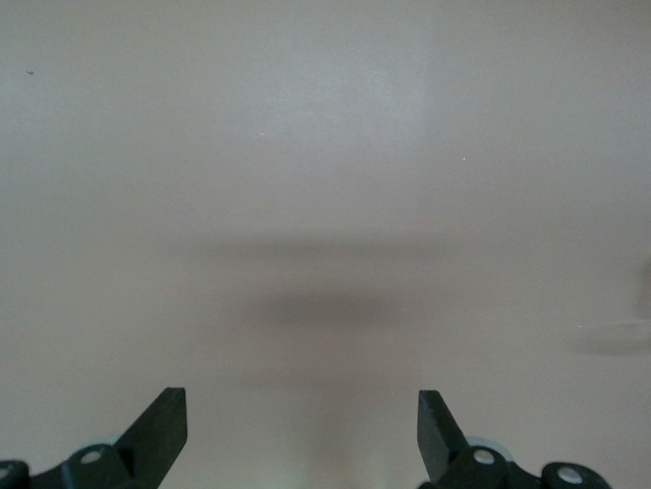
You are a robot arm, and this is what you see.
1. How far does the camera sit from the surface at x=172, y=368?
610 mm
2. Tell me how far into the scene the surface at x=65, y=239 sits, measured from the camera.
566 mm
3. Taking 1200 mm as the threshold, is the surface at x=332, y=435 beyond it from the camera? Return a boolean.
False
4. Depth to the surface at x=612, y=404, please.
614 mm
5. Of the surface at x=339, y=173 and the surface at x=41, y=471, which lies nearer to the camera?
The surface at x=339, y=173
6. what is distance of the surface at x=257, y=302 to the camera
583 mm
